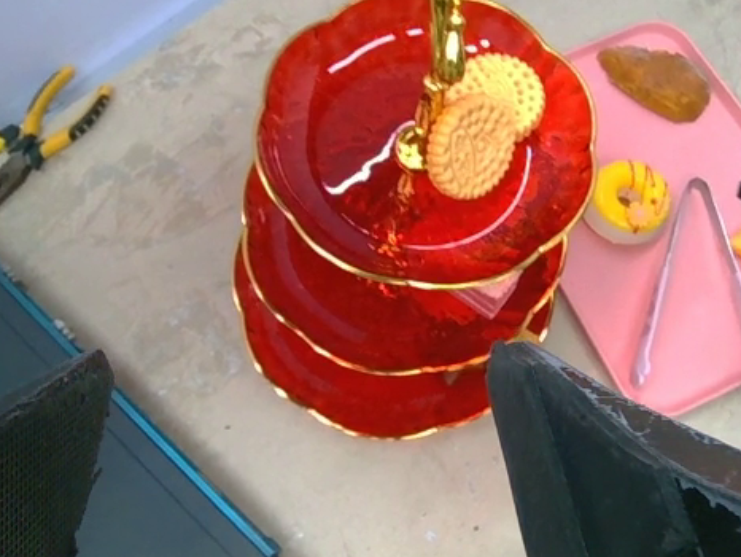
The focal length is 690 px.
**Compared with the jaws, is the red translucent stand at <361, 250> on the left or the right?**
Right

**How long is a straight line from the fingertips to the golden-orange biscuit at <468, 150>, in cm?**
~18.2cm

**What's the z-distance of the red translucent stand at <361, 250> from the camera, in cm?**
~29.4cm

